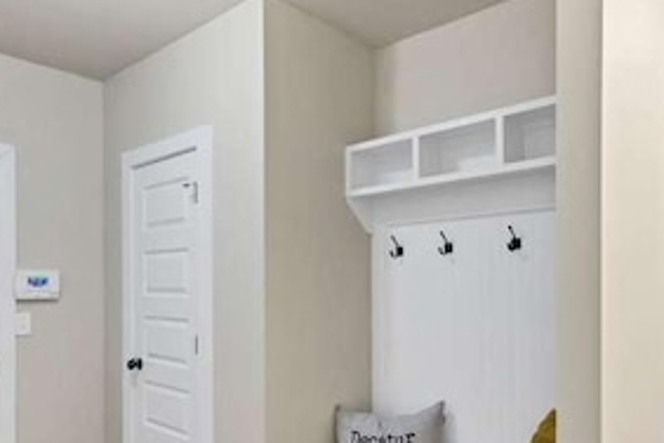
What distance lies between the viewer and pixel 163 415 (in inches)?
120

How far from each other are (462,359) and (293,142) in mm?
1243

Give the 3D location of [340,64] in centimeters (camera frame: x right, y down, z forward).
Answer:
(7, -75, 285)

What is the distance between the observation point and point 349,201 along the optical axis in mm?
2794

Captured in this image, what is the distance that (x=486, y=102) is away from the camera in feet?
8.42

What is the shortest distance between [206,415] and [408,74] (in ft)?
6.38

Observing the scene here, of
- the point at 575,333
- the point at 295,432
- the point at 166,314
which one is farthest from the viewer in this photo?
the point at 166,314

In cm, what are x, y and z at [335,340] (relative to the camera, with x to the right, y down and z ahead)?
(4, 58, 269)

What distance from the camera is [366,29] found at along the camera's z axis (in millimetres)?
2825

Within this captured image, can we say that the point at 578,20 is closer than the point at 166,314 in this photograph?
Yes

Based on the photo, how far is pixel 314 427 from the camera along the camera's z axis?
8.38 feet

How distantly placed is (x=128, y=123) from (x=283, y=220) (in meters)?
1.42

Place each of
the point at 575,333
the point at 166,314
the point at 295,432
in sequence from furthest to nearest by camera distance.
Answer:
1. the point at 166,314
2. the point at 295,432
3. the point at 575,333

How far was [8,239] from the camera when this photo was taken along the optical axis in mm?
3286

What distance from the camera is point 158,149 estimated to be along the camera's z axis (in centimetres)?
315

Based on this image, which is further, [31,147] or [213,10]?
[31,147]

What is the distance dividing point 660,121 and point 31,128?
126 inches

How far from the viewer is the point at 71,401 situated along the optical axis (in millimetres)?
3417

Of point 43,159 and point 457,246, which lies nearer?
point 457,246

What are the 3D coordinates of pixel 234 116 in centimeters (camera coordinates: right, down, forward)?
(-42, -46, 268)

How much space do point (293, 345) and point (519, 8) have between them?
1796mm

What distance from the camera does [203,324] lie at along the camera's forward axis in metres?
2.75

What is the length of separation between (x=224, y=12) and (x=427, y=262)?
1.49m
